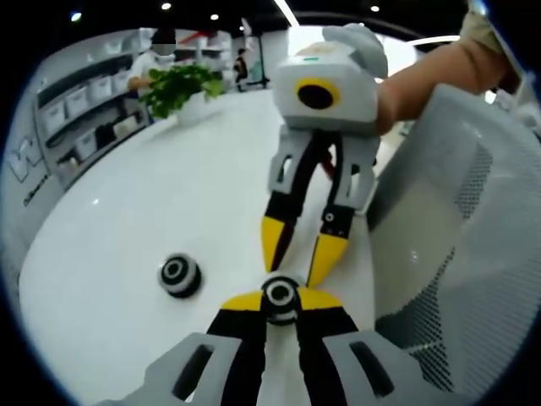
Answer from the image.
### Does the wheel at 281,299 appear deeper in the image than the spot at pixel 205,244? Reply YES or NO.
NO

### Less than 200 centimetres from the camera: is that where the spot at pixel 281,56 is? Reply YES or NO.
NO

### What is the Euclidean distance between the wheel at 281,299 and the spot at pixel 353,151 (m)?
around 0.122 metres

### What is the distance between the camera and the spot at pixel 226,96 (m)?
around 1.304 metres

